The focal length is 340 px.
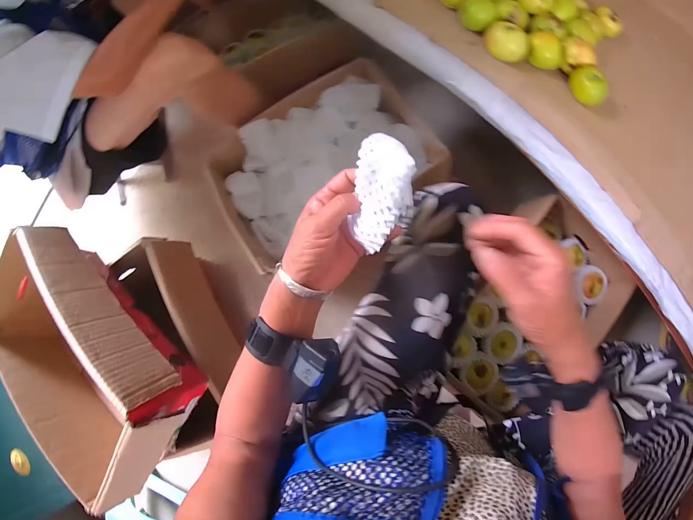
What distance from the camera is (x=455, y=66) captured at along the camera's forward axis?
0.405 m

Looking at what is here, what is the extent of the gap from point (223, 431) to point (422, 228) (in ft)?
0.991

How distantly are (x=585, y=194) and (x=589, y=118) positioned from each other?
12.3 centimetres

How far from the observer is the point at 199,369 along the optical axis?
544 mm

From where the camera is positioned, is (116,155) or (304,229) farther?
(116,155)

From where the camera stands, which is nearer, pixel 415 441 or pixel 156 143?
pixel 415 441

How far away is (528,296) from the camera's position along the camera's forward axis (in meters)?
0.218

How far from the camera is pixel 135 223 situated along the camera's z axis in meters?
0.850

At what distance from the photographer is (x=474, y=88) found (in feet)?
1.310

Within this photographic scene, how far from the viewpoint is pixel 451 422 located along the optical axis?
14.54 inches

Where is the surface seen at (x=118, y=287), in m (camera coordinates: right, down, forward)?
(-0.474, 0.061, 0.577)

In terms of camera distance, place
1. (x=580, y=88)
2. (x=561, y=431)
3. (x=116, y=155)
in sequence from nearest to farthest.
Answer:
1. (x=561, y=431)
2. (x=580, y=88)
3. (x=116, y=155)

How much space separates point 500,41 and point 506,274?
35.1 cm

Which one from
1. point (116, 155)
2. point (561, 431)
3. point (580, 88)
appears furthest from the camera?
point (116, 155)

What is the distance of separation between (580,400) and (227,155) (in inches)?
24.71

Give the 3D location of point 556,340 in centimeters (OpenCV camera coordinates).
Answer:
(15.4, 6.3, 21.2)

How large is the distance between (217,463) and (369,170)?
0.964 ft

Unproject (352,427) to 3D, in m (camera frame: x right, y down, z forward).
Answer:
(0.001, 0.161, 0.297)

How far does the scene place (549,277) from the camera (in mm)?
211

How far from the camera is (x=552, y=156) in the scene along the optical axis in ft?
1.252

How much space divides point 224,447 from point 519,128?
0.523 m

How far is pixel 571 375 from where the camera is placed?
0.221 metres
